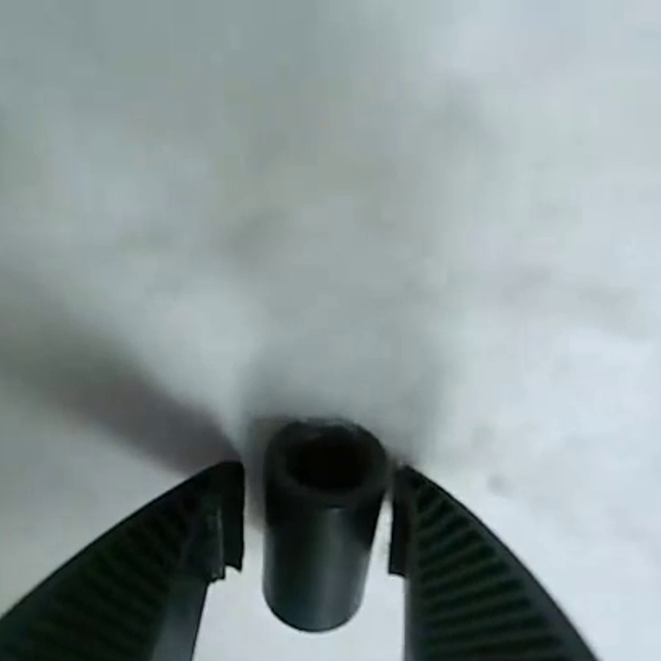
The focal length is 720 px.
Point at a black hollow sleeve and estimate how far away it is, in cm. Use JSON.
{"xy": [328, 468], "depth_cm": 13.2}
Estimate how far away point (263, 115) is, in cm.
10.0
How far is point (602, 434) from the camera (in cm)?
13.2
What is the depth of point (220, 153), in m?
0.104
